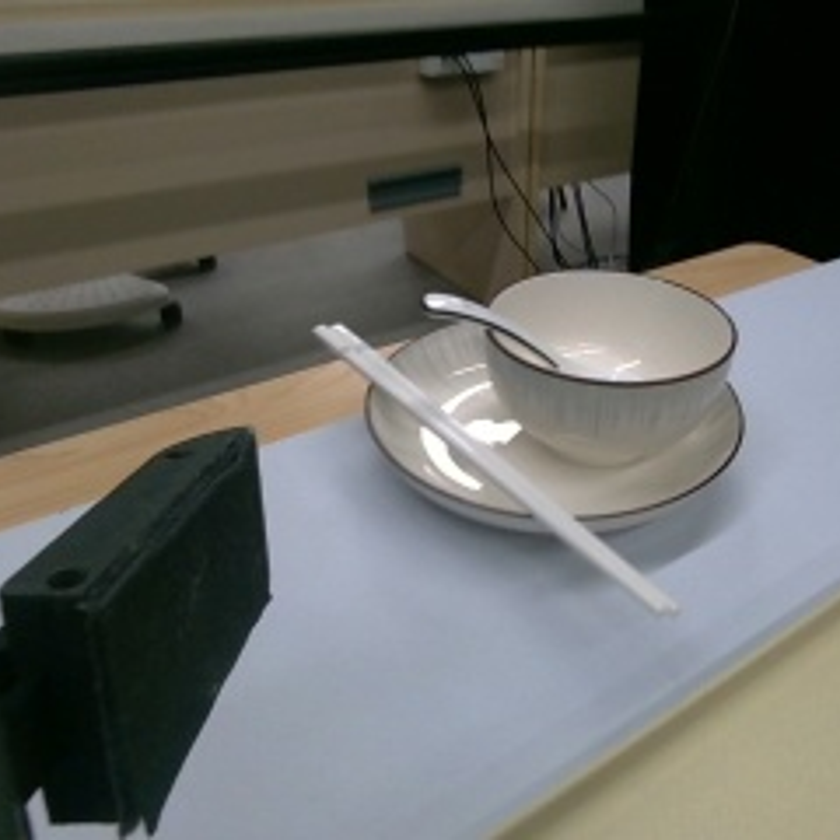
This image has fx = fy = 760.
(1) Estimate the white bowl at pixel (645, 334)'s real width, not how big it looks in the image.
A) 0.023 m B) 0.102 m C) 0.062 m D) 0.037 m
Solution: B) 0.102 m
